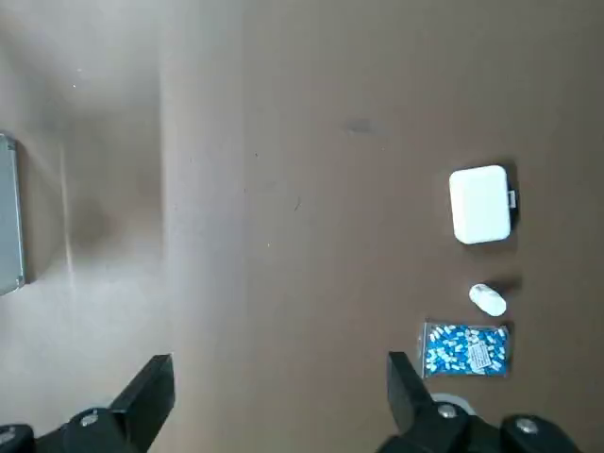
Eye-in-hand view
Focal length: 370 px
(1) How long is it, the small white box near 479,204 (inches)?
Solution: 4.1
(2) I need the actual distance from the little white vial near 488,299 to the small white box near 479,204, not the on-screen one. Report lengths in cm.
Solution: 13.9
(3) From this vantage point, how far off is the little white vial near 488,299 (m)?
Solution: 0.526
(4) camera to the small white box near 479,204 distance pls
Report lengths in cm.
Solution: 51.7
